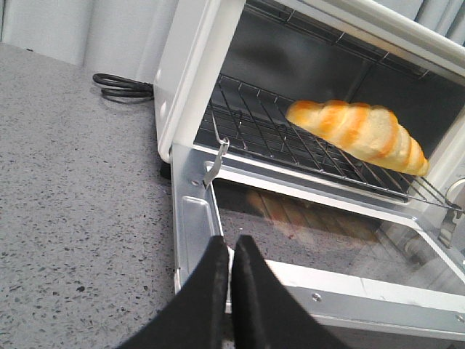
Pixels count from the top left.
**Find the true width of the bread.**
5 centimeters

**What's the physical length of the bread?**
14 centimeters

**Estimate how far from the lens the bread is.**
33 centimeters

